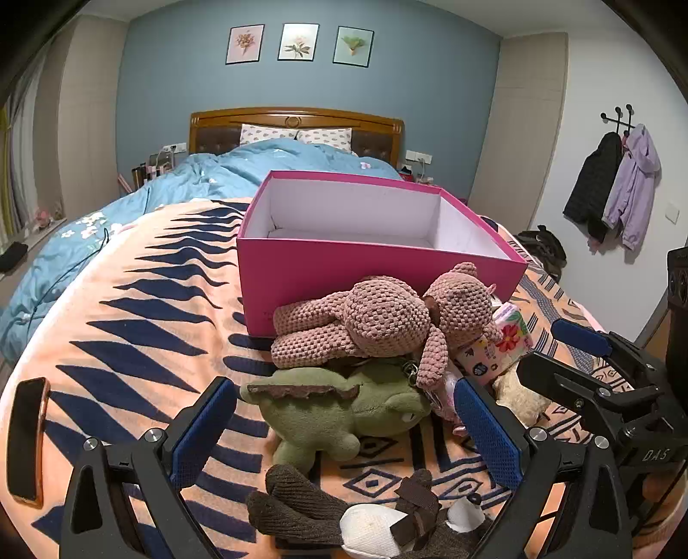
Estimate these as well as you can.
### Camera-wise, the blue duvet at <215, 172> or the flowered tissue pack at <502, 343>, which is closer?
The flowered tissue pack is closer.

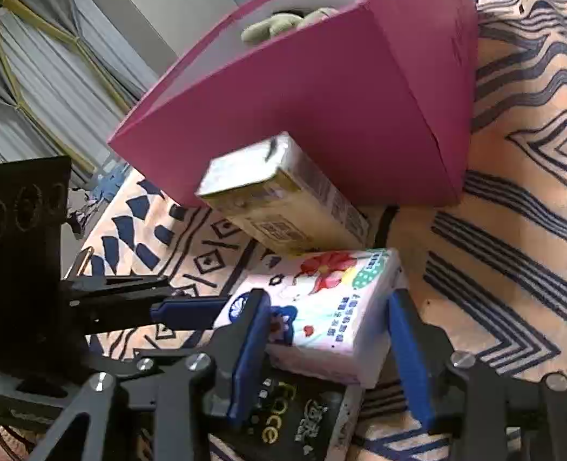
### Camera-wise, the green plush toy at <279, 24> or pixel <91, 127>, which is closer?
The green plush toy at <279, 24> is closer.

